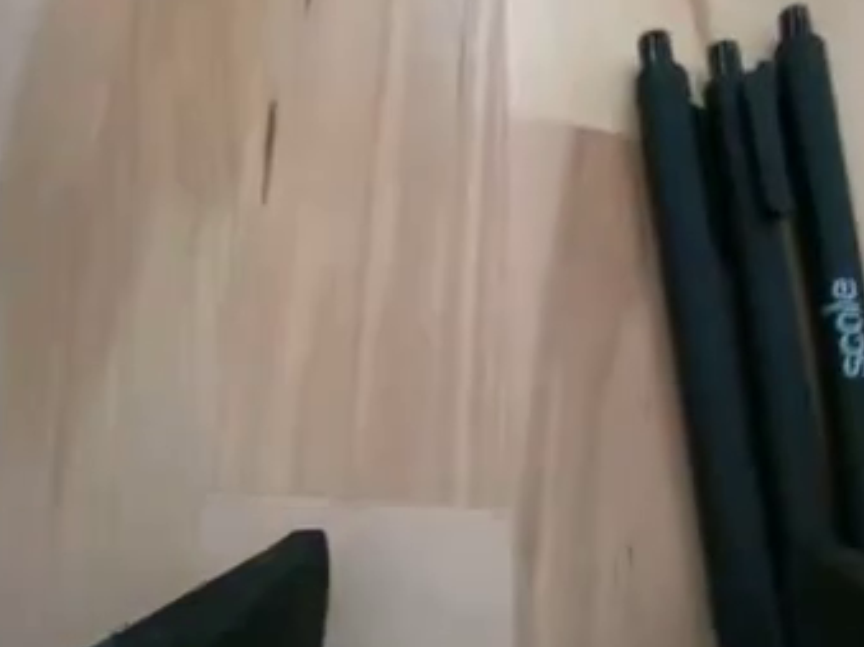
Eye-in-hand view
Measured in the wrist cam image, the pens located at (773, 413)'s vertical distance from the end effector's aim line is 0.5 in up.
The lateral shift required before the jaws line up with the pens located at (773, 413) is 1.4 in to the right.
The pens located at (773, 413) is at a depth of 5.2 in.
